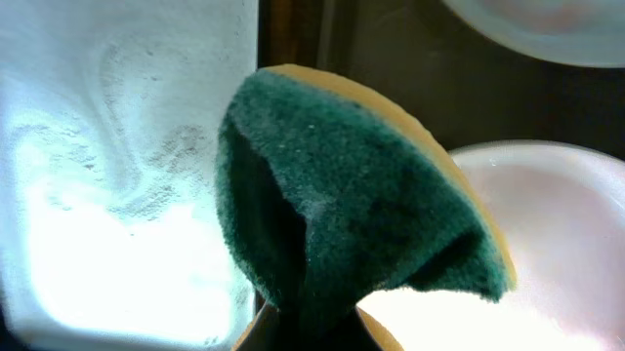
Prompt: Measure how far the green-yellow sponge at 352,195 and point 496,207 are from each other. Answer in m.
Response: 0.128 m

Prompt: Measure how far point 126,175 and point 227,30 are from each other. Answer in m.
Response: 0.099 m

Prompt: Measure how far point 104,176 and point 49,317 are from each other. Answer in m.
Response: 0.116 m

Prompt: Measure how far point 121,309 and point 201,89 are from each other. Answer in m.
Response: 0.153 m

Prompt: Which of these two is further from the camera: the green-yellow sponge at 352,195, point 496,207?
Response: Point 496,207

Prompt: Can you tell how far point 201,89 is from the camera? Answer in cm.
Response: 16.2 cm

